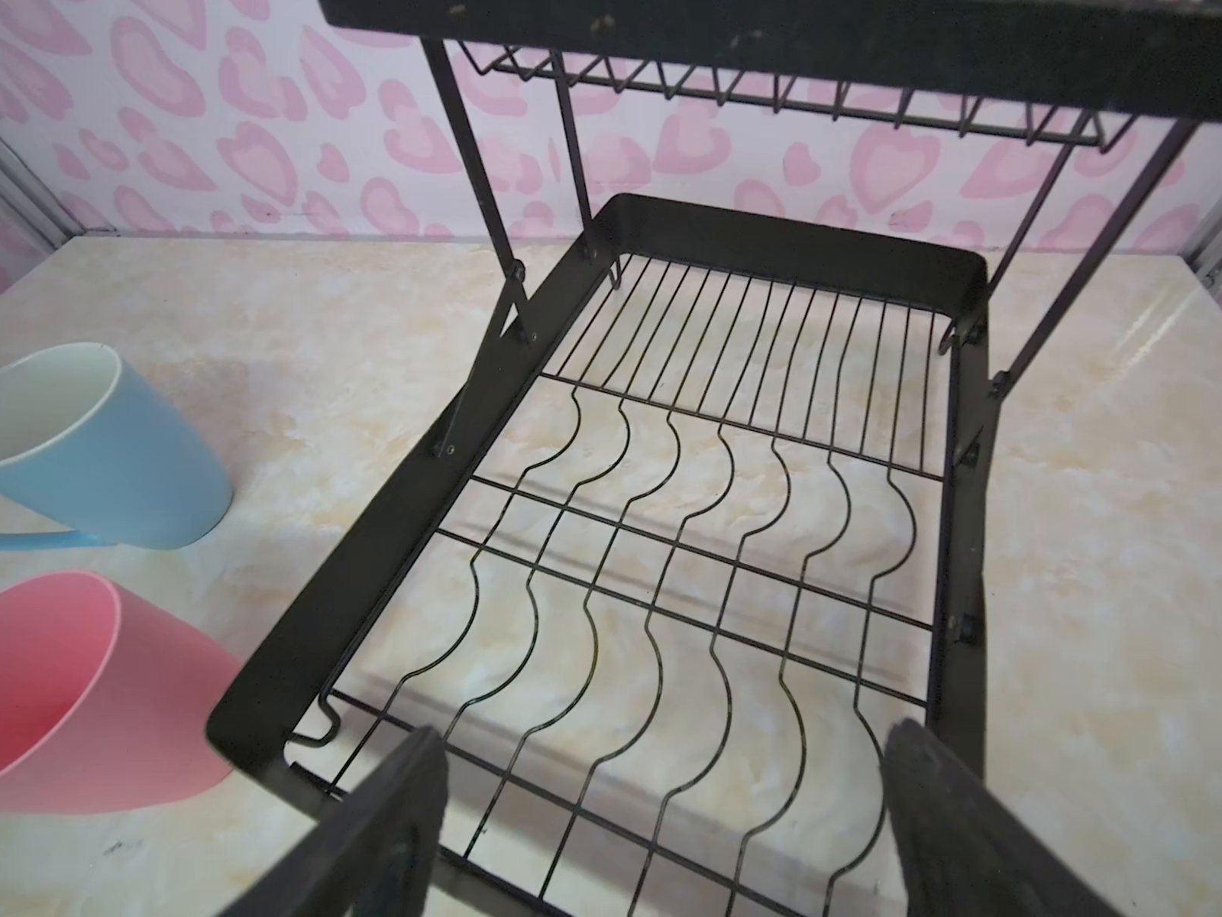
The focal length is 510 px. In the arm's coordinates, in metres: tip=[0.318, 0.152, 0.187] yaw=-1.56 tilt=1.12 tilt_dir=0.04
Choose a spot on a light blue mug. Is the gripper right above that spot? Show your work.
Light blue mug: at (60, 447)
Where the gripper would land: (686, 830)
Gap right in the image: about -0.306 m
Gap up in the image: about 0.141 m
Image right, in the arm's axes = (cos(yaw), sin(yaw)) = (cos(-1.56), sin(-1.56)) = (0.011, -1.000)
Image up, in the arm's axes = (-sin(yaw), cos(yaw)) = (1.000, 0.011)
Move = gap right * image right + gap up * image up = -0.306 * (0.011, -1.000) + 0.141 * (1.000, 0.011) = (0.138, 0.308) m
Target = tip + move = (0.318, 0.152) + (0.138, 0.308) = (0.456, 0.460) m
Distance to move = sqrt(0.138^2 + 0.308^2) = 0.338 m
Lined up (within 0.02 m)? 0.338 >= 0.02, so no
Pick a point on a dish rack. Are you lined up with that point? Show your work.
Dish rack: at (686, 491)
Where the gripper would land: (686, 830)
Gap right in the image: about 0.006 m
Gap up in the image: about 0.160 m
Image right, in the arm's axes = (cos(yaw), sin(yaw)) = (cos(-1.56), sin(-1.56)) = (0.011, -1.000)
Image up, in the arm's axes = (-sin(yaw), cos(yaw)) = (1.000, 0.011)
Move = gap right * image right + gap up * image up = 0.006 * (0.011, -1.000) + 0.160 * (1.000, 0.011) = (0.160, -0.004) m
Target = tip + move = (0.318, 0.152) + (0.160, -0.004) = (0.478, 0.148) m
Distance to move = sqrt(0.160^2 + (-0.004)^2) = 0.160 m
Lined up (within 0.02 m)? 0.160 >= 0.02, so no
